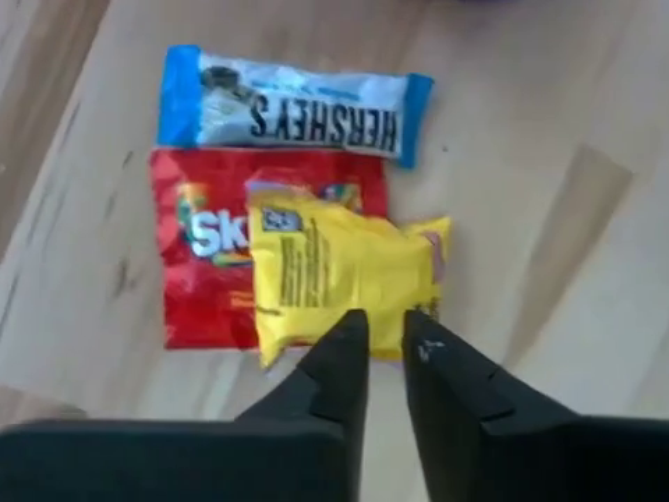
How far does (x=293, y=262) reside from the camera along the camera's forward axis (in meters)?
0.14

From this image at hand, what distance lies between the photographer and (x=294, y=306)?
14.2 cm

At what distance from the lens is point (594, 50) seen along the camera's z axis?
0.600 ft

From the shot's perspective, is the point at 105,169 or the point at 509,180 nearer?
the point at 105,169

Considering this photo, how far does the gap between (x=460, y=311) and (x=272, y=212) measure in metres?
0.09

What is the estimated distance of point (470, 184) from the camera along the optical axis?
180 mm

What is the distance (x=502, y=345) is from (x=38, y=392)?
179mm

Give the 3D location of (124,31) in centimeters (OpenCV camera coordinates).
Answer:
(-7.0, -7.3, 15.3)

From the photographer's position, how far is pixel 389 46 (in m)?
0.17

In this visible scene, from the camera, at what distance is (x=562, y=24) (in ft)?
0.59

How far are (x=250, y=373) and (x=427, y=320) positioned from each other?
3.80 inches

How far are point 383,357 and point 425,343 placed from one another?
0.08 m

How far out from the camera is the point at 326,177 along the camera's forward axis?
159 mm

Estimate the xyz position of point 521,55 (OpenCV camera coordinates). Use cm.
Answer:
(7.5, -7.8, 17.8)

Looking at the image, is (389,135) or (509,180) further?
(509,180)

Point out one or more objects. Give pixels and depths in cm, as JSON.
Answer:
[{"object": "blue-white bar", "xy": [297, 119], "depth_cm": 15.3}, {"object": "red pack", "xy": [201, 279], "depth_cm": 15.6}, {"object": "yellow pack", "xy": [339, 272], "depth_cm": 14.5}]

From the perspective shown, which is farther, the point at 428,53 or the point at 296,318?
the point at 428,53

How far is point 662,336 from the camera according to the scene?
0.671 ft
